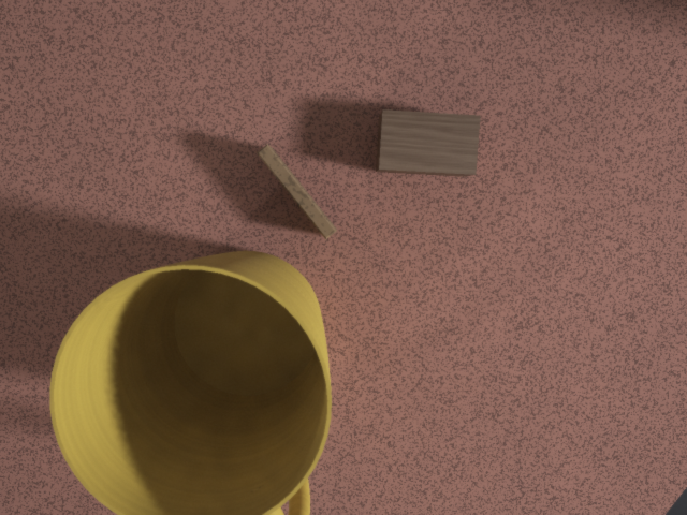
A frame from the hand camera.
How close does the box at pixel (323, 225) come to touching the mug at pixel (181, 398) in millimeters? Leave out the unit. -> 23
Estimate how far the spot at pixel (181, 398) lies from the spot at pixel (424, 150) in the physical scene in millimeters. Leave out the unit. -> 174
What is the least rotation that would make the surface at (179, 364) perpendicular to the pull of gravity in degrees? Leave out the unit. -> 85
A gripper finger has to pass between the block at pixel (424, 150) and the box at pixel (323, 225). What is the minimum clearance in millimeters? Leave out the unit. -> 36
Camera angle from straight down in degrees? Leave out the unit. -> 6
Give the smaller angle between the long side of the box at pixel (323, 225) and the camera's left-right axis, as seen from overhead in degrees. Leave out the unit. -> 52
